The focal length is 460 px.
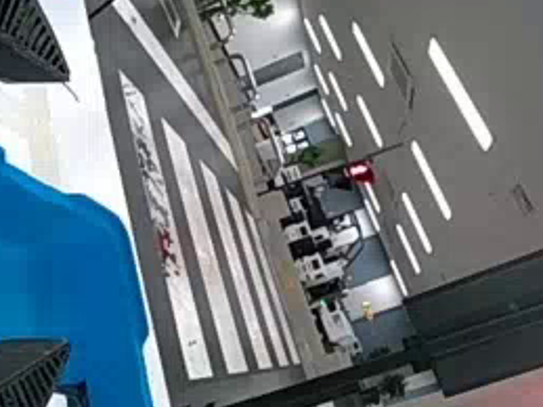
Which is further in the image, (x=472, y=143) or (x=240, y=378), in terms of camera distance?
(x=472, y=143)

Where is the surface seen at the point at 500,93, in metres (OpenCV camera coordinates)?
(1.883, -0.914, 3.930)

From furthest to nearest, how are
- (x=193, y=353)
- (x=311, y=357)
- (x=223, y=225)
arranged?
1. (x=311, y=357)
2. (x=223, y=225)
3. (x=193, y=353)

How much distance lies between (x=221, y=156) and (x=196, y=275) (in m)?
3.301

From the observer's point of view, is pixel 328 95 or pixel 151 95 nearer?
pixel 151 95

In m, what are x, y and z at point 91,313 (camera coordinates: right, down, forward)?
(-0.162, 0.099, 0.395)

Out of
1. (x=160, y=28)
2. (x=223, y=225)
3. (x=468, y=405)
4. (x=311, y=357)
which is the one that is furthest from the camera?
(x=311, y=357)

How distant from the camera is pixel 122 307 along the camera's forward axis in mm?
399

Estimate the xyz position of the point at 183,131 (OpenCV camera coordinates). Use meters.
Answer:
(-0.917, -0.745, 4.647)

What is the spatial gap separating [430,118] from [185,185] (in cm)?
336.6

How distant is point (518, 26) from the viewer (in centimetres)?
332.6

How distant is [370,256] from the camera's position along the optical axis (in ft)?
30.689

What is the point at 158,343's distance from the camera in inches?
91.40

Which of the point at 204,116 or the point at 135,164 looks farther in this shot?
the point at 204,116

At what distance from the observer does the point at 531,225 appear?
4.248 metres

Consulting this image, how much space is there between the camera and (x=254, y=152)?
25.861 feet

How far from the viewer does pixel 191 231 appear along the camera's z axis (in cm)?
360.8

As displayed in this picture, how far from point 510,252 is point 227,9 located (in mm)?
5880

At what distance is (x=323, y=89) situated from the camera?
7.824m

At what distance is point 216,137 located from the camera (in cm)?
660.5

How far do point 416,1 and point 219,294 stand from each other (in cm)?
362.9

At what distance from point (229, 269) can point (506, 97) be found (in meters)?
2.807

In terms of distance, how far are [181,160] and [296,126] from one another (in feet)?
13.483
